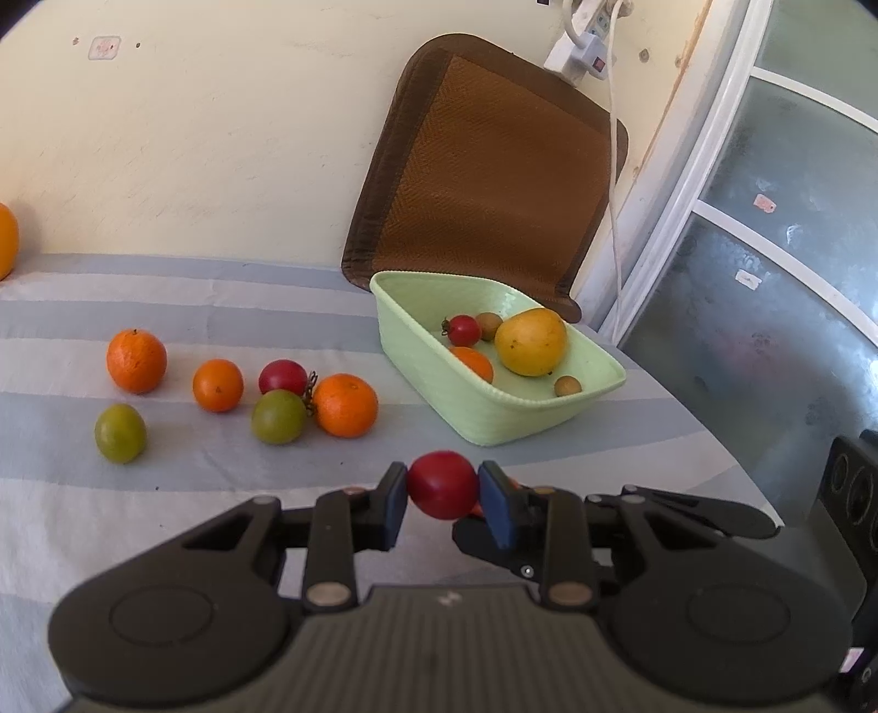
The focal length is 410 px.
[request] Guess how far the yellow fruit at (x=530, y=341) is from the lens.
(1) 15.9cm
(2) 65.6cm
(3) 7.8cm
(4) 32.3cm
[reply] (4)
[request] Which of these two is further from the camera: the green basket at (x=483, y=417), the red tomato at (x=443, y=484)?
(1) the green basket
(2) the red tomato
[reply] (1)
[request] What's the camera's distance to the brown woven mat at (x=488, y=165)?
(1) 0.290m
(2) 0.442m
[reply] (2)
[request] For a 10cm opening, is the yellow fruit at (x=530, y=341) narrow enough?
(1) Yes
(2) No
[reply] (1)
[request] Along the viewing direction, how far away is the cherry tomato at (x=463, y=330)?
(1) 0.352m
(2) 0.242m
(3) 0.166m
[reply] (1)
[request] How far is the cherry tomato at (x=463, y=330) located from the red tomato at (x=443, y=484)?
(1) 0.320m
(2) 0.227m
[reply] (2)
